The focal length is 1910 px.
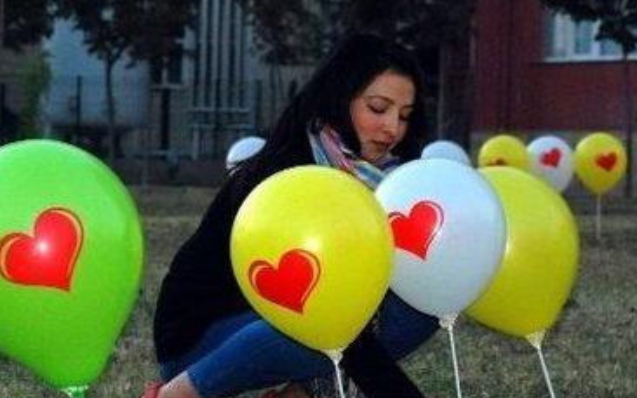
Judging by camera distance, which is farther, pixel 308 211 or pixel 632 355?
pixel 632 355

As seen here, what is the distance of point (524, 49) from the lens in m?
28.8

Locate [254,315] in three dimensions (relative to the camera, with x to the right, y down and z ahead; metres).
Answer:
(-0.17, 0.31, 5.16)

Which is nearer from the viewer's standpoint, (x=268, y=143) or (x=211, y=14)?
(x=268, y=143)

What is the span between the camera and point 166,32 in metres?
26.1

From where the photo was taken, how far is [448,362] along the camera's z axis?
25.1 ft

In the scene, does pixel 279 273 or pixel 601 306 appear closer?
pixel 279 273

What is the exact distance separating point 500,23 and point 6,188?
82.0 ft

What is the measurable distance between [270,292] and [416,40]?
21158mm

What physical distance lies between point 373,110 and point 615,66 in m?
23.5

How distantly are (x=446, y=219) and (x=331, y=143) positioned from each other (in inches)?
17.7

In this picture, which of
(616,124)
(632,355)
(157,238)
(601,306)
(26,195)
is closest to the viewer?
(26,195)

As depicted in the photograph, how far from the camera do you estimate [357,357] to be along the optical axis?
15.8 ft

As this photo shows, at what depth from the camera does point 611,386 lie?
708cm

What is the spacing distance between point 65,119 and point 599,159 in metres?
15.6

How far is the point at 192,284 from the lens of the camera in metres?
5.28

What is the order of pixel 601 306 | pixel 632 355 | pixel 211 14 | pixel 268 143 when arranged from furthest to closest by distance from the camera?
pixel 211 14 > pixel 601 306 > pixel 632 355 > pixel 268 143

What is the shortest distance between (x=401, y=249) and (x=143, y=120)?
1005 inches

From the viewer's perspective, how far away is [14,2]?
83.8ft

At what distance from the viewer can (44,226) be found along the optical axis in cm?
422

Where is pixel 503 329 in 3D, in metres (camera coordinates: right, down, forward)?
(0.52, 0.36, 5.36)

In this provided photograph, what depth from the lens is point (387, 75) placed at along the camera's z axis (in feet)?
16.5

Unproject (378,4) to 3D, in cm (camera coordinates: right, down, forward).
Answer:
(80, -259, 2549)
